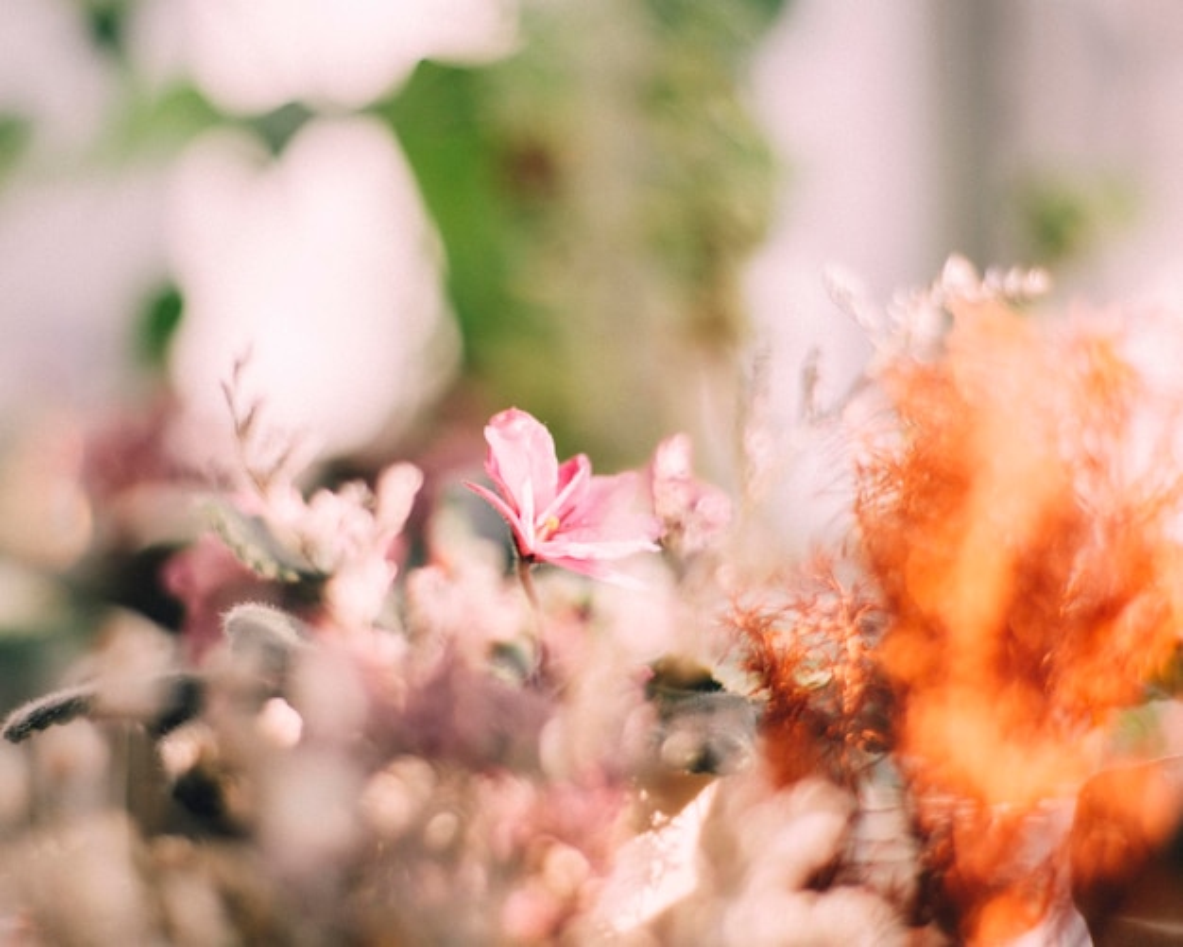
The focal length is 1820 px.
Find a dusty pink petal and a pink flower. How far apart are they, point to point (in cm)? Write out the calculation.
Dusty pink petal: at (522, 460), depth ≈ 27.2 cm
Pink flower: at (562, 501), depth ≈ 27.5 cm
Difference across the image ≈ 0.9 cm
Depth difference = 27.5 - 27.2 = 0.3 cm
Total distance = √(difference across the image² + depth difference²) = √(0.9² + 0.3²) = 0.9 cm
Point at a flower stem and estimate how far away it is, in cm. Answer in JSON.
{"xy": [533, 607], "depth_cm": 26.8}
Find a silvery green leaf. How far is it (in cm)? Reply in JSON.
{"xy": [259, 545], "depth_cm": 26.8}
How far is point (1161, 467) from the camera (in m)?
0.300
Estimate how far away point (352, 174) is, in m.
0.323
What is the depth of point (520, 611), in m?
0.269
